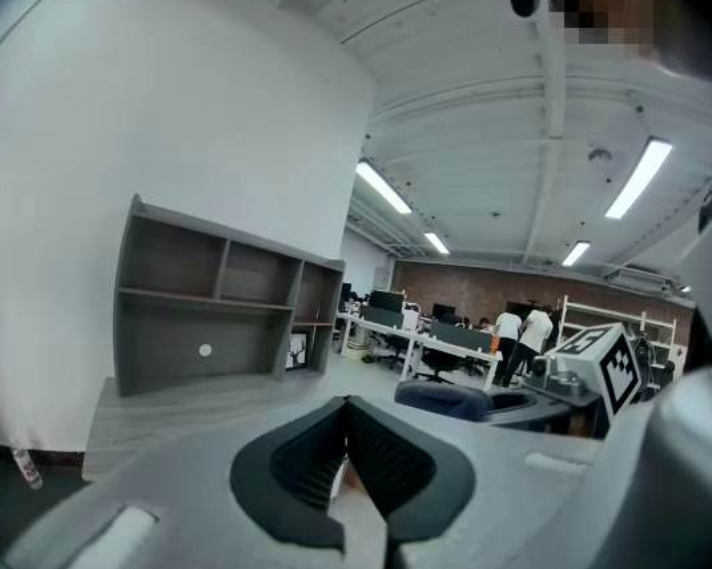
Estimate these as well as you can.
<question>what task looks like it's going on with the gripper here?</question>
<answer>nothing clear, gripper isn't visibly holding anything</answer>
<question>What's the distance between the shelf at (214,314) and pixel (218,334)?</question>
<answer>8.6 centimetres</answer>
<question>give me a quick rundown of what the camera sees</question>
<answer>A wide-angle view past a gripper into an open office, with a grey wooden hutch against a white wall, desks and people further back, and a box with a black-and-white marker on the right.</answer>
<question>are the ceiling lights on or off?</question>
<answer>on</answer>
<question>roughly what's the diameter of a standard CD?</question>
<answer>about 12 cm</answer>
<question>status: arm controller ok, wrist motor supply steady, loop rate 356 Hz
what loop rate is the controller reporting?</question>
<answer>The controller is reporting a loop rate of 356 Hz.</answer>
